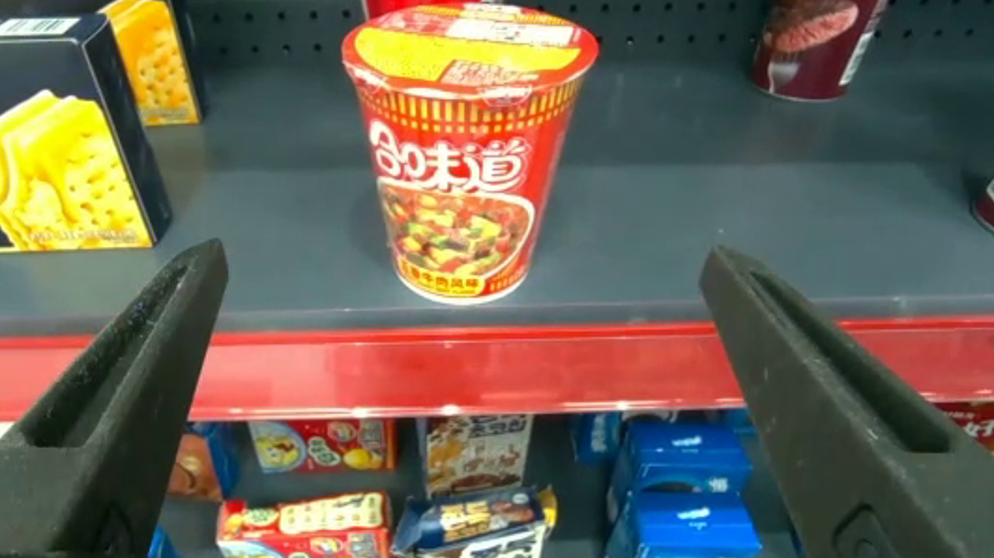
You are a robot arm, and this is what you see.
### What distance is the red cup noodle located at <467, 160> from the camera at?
20.4 centimetres.

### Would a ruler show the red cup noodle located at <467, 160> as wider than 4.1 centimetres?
Yes.

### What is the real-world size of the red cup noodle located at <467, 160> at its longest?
11.2 centimetres.

